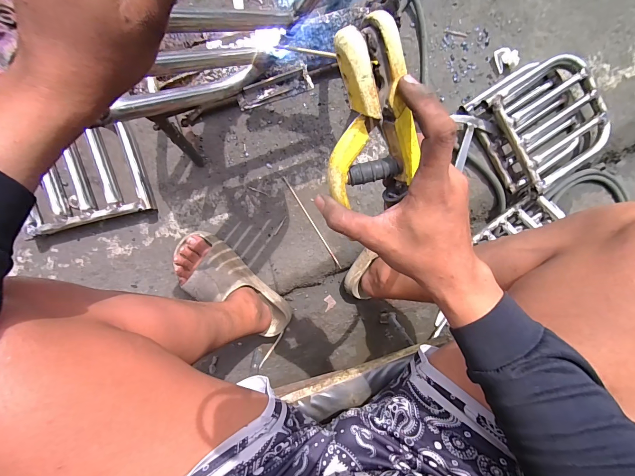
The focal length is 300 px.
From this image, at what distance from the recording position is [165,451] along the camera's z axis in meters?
0.242

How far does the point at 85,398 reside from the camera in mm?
210

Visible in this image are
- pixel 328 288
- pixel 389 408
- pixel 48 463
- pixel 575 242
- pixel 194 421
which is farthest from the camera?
pixel 328 288

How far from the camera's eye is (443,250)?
0.795ft

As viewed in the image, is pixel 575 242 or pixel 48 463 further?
pixel 575 242

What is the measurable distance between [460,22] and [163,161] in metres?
0.750

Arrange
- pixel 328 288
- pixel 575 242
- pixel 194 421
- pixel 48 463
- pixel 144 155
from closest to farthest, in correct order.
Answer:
1. pixel 48 463
2. pixel 194 421
3. pixel 575 242
4. pixel 144 155
5. pixel 328 288

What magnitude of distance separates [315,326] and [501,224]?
527 mm

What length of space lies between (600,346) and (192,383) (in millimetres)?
375

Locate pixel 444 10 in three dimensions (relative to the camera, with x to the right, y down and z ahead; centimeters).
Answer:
(29.3, -52.5, 69.0)

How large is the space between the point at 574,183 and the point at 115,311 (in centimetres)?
103.4

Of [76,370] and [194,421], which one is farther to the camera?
[194,421]

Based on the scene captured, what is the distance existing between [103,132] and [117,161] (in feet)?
0.199

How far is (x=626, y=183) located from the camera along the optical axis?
824mm

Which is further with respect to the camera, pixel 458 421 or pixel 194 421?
pixel 458 421

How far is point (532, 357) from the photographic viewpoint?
233 mm

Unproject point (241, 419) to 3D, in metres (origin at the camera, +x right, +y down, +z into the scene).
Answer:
(-0.080, 0.190, 0.313)

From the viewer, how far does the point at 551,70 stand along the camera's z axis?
2.273ft

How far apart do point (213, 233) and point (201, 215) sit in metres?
0.047

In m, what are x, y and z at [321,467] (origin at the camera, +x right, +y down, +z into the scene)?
(0.004, 0.261, 0.341)

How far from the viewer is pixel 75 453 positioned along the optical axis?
7.93 inches

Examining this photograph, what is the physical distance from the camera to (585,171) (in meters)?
0.794

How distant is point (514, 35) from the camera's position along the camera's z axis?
0.710 meters
